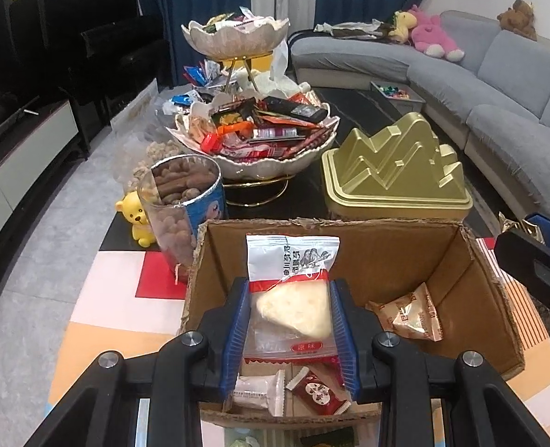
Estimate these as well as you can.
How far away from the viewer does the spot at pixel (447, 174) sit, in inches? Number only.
12.4
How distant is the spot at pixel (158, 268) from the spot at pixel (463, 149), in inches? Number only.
54.1
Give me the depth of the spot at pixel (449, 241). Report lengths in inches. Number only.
9.3
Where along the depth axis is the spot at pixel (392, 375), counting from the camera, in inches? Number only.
2.5
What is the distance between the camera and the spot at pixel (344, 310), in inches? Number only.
3.8
